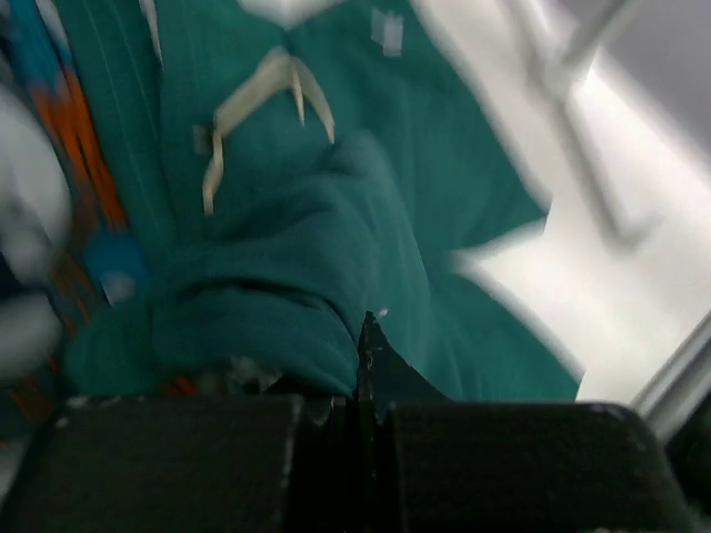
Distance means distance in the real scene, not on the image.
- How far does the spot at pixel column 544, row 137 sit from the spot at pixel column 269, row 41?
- That's roughly 27.4 cm.
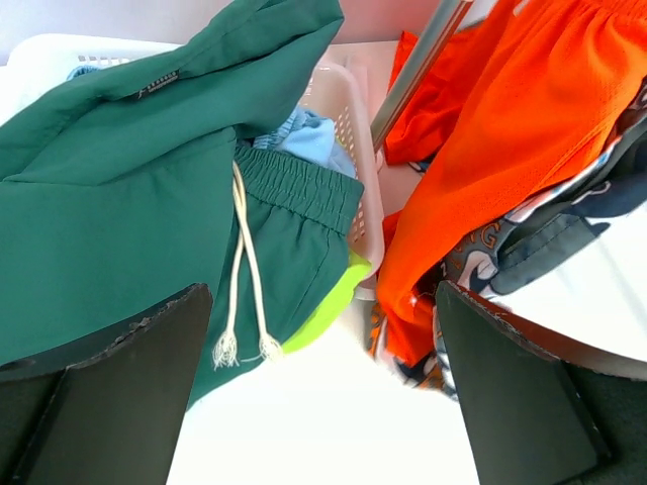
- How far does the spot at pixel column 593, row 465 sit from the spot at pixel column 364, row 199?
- That's roughly 33.6 cm.
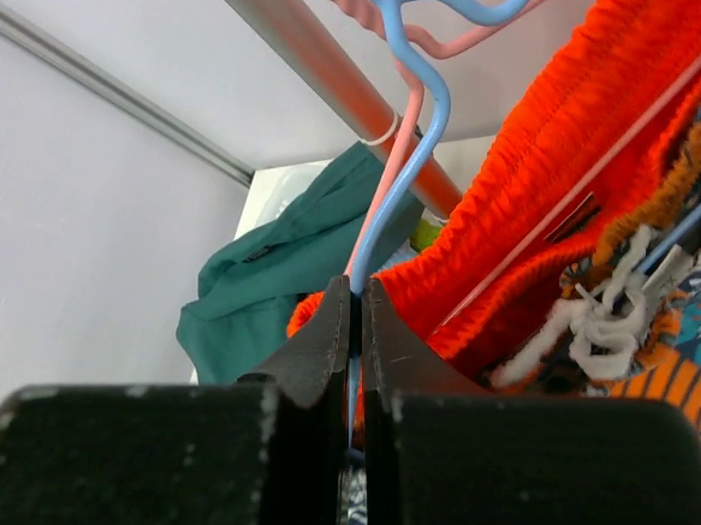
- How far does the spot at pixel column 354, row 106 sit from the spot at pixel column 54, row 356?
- That's roughly 65.4 cm.
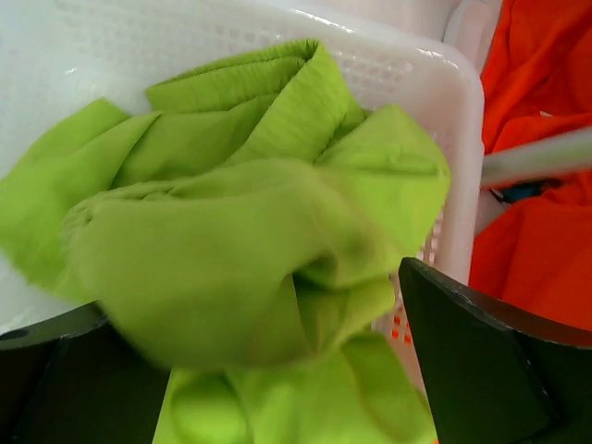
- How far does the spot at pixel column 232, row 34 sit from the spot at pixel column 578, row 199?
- That's roughly 31.2 cm.
